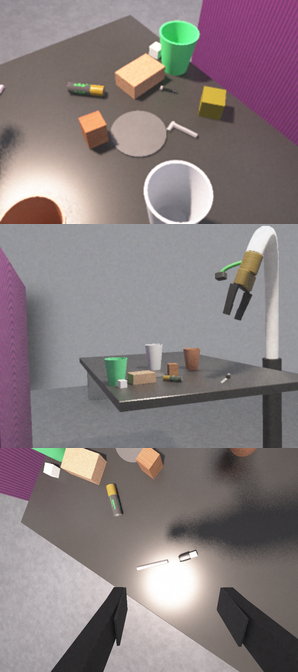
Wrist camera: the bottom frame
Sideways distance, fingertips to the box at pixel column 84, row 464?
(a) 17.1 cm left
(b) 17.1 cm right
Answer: (a)
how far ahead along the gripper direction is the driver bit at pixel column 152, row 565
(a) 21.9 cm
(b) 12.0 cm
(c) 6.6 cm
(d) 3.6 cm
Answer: (a)
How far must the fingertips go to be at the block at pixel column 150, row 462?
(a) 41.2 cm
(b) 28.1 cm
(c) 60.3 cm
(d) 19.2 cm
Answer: (b)
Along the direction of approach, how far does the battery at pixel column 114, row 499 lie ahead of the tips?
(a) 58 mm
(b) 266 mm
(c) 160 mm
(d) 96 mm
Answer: (b)
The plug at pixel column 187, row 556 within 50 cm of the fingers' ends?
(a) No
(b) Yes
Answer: (b)
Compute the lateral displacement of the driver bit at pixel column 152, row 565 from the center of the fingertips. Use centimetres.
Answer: 1.6 cm left
